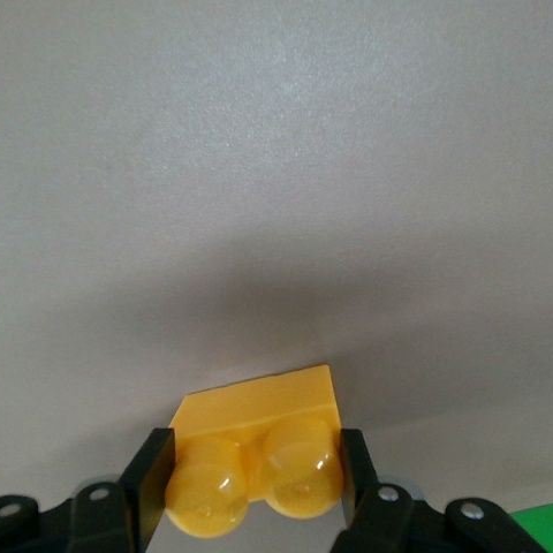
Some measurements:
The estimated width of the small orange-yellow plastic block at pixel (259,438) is 54 millimeters.
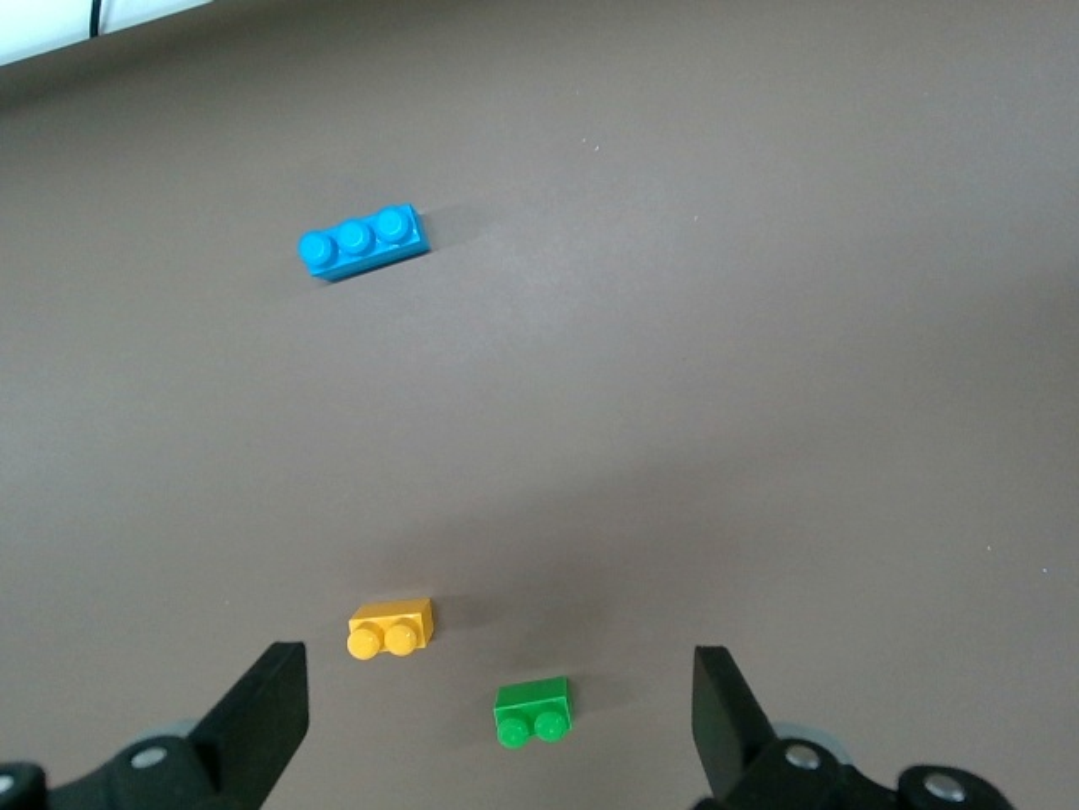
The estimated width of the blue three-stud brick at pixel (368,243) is 42 millimeters.
